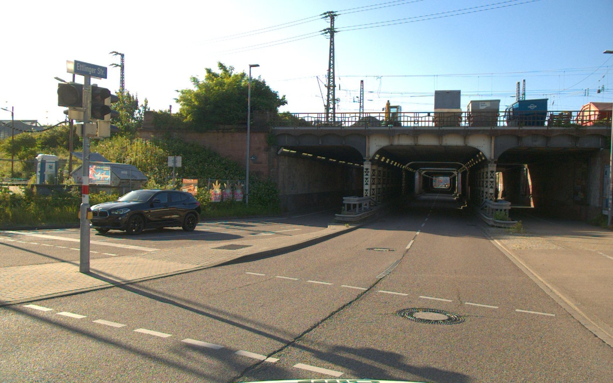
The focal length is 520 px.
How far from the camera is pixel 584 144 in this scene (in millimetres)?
30936

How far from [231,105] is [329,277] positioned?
91.9 feet

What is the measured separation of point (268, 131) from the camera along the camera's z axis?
1373 inches

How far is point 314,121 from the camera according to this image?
131 feet

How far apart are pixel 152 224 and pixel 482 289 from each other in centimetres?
1249

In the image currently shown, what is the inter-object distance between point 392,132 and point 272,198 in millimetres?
8828

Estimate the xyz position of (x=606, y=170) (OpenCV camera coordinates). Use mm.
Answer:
(17000, -975, 29705)

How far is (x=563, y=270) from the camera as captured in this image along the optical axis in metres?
11.2

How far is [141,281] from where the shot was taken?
848cm

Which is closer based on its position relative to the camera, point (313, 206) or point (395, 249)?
point (395, 249)

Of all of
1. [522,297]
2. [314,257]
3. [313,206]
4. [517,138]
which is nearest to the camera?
[522,297]

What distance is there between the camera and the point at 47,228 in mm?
19293

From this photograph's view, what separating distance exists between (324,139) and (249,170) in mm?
6060

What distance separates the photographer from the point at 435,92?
120 ft

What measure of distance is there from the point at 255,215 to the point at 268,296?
23.7 meters

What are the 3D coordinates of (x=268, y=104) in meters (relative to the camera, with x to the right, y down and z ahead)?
(-3.03, -5.61, 36.26)

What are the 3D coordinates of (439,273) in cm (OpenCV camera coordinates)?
(261, 165, 1051)

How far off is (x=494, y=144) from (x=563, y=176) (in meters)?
11.9

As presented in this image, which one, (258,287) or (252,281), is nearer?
(258,287)

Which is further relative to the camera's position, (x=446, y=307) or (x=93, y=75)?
(x=93, y=75)

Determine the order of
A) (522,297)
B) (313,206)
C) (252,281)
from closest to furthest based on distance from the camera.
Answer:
(522,297), (252,281), (313,206)

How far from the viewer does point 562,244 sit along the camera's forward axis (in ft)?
54.7

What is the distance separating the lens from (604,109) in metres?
32.9
